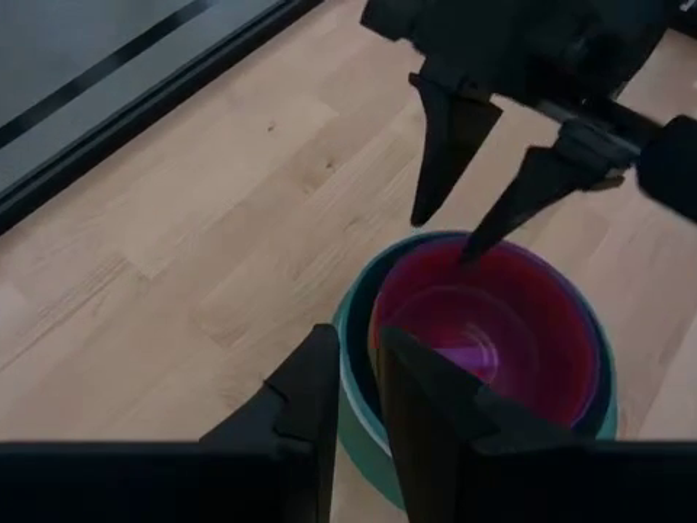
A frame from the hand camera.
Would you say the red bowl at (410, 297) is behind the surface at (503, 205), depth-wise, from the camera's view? yes
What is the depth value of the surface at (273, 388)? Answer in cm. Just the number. 7.3
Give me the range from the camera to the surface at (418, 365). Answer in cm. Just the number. 8.3
